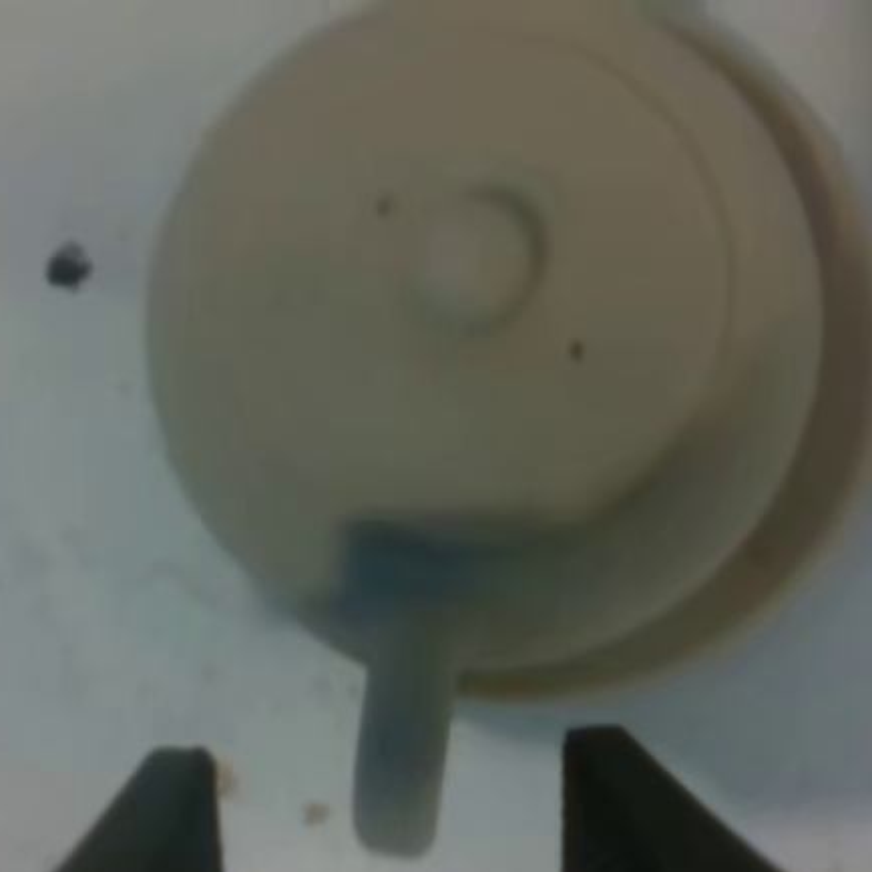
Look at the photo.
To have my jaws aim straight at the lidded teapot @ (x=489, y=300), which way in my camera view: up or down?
Go up to aim at the lidded teapot @ (x=489, y=300).
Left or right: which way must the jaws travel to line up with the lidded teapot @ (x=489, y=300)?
Should be right.
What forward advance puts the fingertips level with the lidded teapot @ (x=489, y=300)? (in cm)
The lidded teapot @ (x=489, y=300): 2.9 cm.
